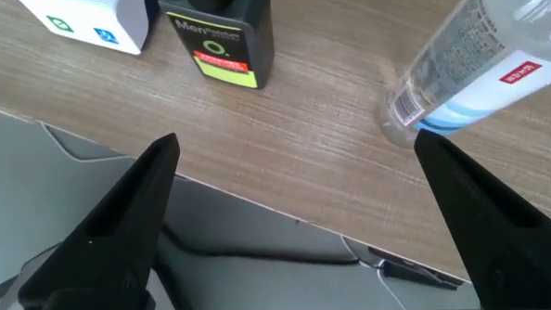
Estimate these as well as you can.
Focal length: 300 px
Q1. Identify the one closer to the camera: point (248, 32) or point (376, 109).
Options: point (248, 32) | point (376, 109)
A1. point (248, 32)

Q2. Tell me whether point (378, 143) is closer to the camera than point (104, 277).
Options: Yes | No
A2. No

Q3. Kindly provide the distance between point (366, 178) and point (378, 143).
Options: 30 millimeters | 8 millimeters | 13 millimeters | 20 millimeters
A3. 30 millimeters

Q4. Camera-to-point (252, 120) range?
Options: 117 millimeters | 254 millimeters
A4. 254 millimeters

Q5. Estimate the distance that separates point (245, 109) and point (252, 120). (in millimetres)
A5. 11 millimeters

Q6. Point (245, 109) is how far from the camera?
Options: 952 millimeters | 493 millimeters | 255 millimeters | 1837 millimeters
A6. 255 millimeters

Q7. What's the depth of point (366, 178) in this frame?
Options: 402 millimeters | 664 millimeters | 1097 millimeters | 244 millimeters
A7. 244 millimeters

